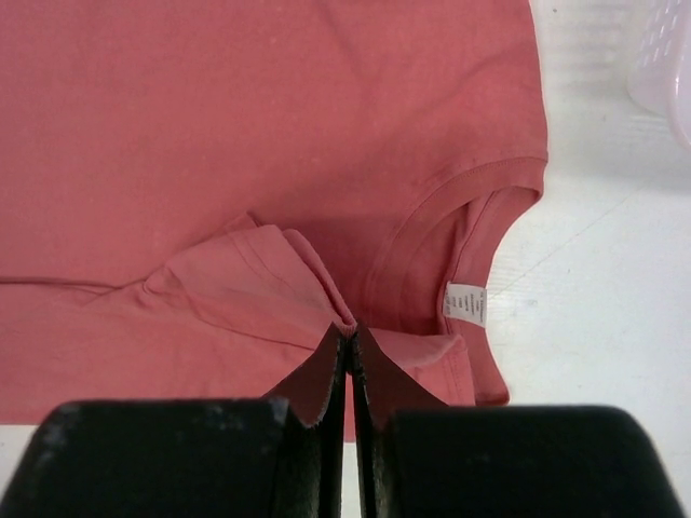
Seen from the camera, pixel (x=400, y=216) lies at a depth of 27.4 centimeters.
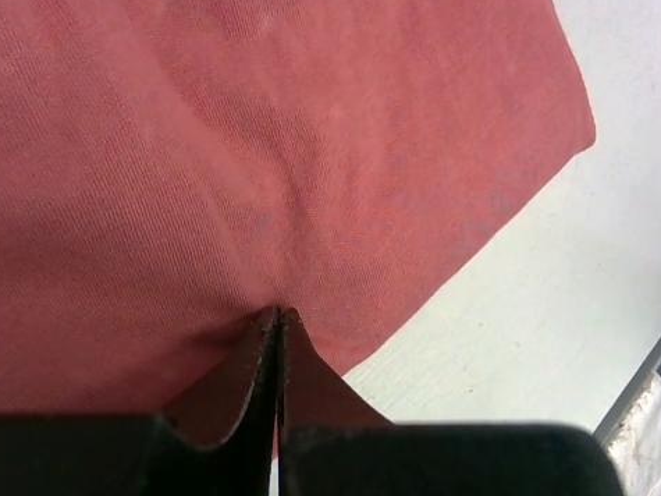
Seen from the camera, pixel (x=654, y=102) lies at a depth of 28.4 centimeters.
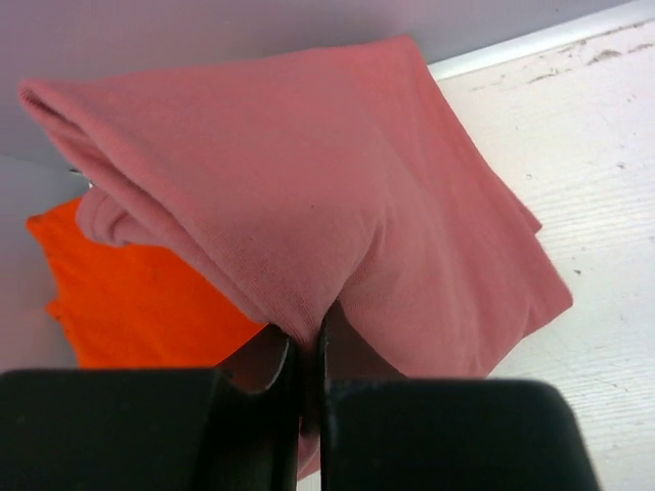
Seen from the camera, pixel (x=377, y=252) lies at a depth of 16.0 centimeters.
